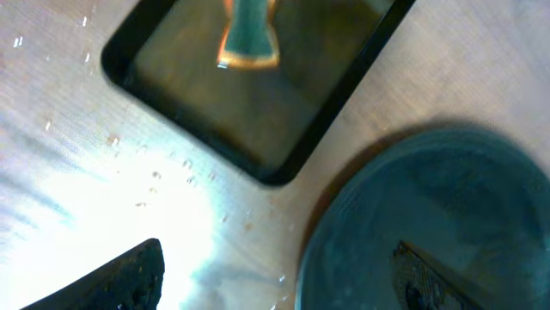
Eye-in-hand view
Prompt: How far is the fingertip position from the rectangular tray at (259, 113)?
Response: 7.8 in.

